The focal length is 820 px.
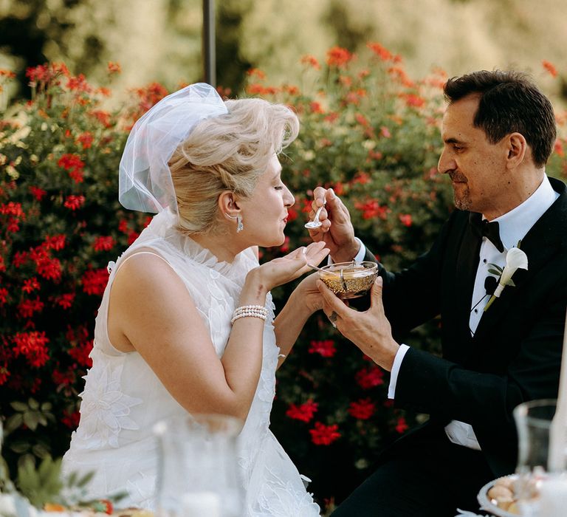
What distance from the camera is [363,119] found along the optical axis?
15.9 ft

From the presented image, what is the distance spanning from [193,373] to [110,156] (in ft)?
6.62

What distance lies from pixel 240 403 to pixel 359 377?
171 centimetres

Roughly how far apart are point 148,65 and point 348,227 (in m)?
5.53

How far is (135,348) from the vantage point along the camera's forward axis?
8.95 feet

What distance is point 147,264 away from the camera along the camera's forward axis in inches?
105

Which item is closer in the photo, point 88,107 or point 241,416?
point 241,416

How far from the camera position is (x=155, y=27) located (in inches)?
335

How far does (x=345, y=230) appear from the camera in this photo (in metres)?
3.45

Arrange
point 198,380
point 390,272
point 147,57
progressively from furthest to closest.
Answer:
point 147,57
point 390,272
point 198,380

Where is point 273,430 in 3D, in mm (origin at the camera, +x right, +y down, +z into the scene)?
(-52, 907, 4309)

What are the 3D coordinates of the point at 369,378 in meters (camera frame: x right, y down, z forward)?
(0.44, 0.62, 4.21)

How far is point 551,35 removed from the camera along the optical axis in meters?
10.1

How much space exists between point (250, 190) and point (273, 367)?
25.6 inches

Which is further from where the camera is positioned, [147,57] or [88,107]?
[147,57]

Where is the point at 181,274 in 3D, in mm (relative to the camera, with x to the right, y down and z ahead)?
(-347, 54, 2801)

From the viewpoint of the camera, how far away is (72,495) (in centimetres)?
172

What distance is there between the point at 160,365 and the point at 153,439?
30 centimetres

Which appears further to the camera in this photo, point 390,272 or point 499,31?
point 499,31

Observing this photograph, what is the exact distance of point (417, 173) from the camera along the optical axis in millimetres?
4703

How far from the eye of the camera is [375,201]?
4195 millimetres

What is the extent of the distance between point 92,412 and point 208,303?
558 mm

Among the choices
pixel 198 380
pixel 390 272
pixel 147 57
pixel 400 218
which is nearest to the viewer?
pixel 198 380
